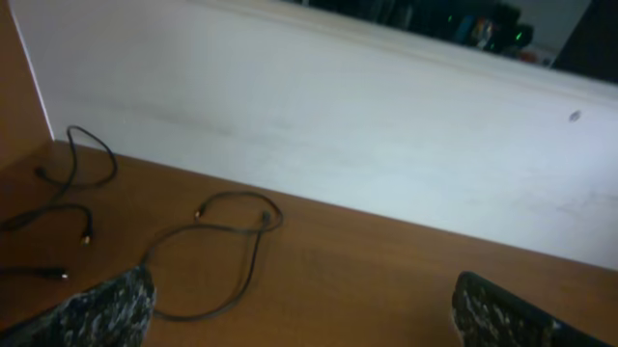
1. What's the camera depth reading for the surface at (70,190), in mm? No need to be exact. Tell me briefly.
The surface at (70,190) lies at roughly 600 millimetres from the camera.
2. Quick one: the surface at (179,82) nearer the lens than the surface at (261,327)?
nope
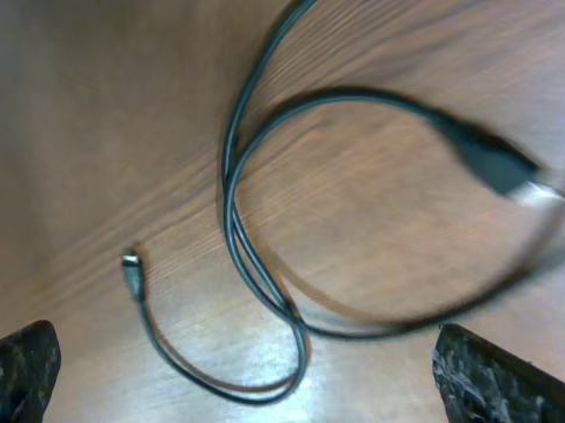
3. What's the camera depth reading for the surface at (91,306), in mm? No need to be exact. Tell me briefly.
The surface at (91,306) lies at roughly 332 millimetres from the camera.
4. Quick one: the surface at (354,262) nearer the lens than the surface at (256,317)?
yep
